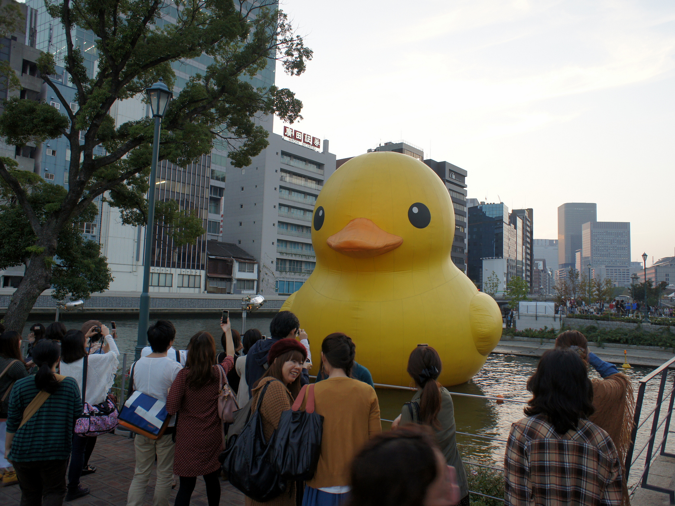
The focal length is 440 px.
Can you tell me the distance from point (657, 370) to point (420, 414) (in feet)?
8.90

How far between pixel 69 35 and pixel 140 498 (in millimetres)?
11709

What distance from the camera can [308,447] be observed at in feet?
8.71

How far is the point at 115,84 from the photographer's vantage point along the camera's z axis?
38.1 feet

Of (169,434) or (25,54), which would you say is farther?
(25,54)

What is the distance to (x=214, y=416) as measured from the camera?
3.64m

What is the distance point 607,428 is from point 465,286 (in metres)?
6.12

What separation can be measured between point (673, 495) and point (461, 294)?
5.17 m

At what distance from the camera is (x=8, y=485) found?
4819 millimetres

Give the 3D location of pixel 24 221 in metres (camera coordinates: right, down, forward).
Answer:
(-8.62, -0.88, 12.53)

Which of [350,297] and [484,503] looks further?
[350,297]

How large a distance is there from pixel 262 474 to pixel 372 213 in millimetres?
6086

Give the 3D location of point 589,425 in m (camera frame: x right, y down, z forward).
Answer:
(1.28, 0.87, 2.20)

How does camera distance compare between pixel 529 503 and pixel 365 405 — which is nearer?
pixel 529 503

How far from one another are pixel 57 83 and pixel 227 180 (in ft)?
82.4

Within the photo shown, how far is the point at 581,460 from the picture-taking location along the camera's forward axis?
84.8 inches

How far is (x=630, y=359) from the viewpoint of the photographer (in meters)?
15.3

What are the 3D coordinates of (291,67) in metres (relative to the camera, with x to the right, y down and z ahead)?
(-1.32, -5.29, 12.73)

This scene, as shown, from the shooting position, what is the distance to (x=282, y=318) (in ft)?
13.5

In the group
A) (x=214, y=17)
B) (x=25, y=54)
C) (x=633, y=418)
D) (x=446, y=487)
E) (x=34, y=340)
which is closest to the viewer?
(x=446, y=487)

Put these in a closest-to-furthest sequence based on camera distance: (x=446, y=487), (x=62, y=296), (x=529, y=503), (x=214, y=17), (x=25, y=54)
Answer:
(x=446, y=487), (x=529, y=503), (x=214, y=17), (x=62, y=296), (x=25, y=54)

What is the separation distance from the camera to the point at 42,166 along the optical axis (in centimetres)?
4210

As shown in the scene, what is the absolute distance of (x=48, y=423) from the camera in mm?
3575
